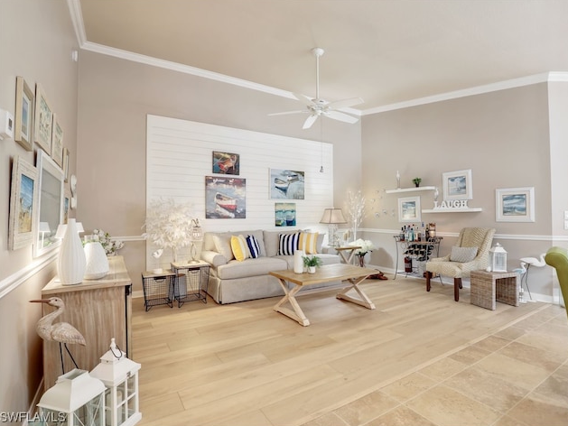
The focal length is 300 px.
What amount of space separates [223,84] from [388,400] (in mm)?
4882

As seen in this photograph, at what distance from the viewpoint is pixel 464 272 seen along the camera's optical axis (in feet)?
13.9

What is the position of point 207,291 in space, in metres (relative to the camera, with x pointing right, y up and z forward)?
(-1.16, -1.18, 4.55)

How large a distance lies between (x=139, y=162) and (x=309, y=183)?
308 centimetres

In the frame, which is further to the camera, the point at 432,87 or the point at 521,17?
the point at 432,87

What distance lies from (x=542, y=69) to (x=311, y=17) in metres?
3.57

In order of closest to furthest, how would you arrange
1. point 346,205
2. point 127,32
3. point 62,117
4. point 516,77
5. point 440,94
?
point 62,117
point 127,32
point 516,77
point 440,94
point 346,205

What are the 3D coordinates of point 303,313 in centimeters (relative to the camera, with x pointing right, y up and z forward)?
(24, -123, 366)

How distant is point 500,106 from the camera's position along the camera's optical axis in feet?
15.8

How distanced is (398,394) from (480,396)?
1.82ft

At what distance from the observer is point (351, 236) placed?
658 centimetres

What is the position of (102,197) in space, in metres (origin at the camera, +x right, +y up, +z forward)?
(-2.48, 0.22, 4.11)

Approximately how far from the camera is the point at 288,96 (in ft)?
18.7

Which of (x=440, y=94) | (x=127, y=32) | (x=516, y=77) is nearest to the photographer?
(x=127, y=32)

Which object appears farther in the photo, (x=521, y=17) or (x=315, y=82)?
(x=315, y=82)

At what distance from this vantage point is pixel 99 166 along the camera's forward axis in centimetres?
411

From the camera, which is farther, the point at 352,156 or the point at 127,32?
the point at 352,156

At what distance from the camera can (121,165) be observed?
4.25 meters

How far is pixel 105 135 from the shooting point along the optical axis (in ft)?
13.6

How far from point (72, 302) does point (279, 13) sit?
3.37 metres

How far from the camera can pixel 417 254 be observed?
5.43 meters

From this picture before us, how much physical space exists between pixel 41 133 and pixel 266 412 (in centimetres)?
236

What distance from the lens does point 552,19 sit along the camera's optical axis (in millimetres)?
3318
